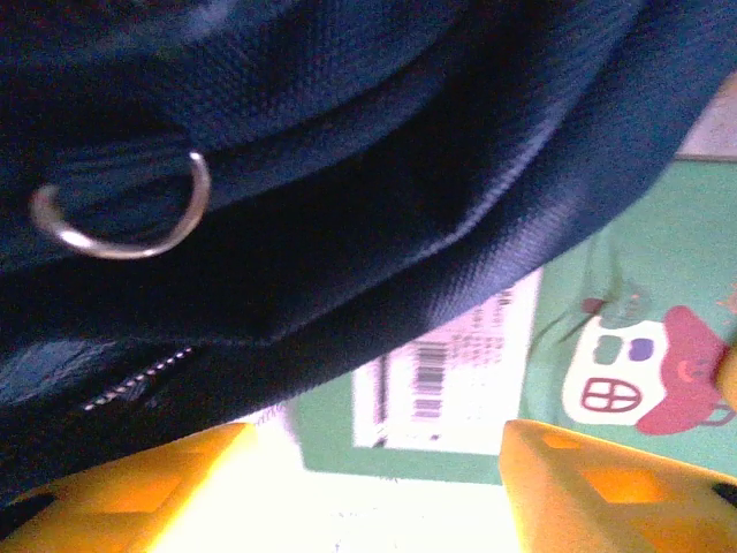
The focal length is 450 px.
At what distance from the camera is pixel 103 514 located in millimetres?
60

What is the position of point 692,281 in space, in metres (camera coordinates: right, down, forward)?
(0.071, 0.001, 0.098)

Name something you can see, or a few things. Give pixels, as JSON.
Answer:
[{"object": "metal ring", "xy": [121, 220]}]

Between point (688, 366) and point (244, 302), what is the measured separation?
0.102 m

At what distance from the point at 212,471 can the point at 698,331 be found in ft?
0.346

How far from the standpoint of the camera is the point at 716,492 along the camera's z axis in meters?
0.062

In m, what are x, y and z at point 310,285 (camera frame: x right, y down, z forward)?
(-0.009, 0.001, 0.067)

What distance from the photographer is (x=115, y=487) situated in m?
0.068

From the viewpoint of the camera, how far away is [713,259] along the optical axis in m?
0.097

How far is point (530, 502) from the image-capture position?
0.261ft

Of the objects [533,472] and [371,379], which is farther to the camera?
[371,379]

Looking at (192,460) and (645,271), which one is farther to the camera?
(645,271)

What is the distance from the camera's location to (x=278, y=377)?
7.8 centimetres

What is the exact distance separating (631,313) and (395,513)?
10.6 centimetres

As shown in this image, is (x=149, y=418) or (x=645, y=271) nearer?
(x=149, y=418)

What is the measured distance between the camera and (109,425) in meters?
0.074

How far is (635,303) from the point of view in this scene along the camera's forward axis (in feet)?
0.331

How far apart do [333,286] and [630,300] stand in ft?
0.239
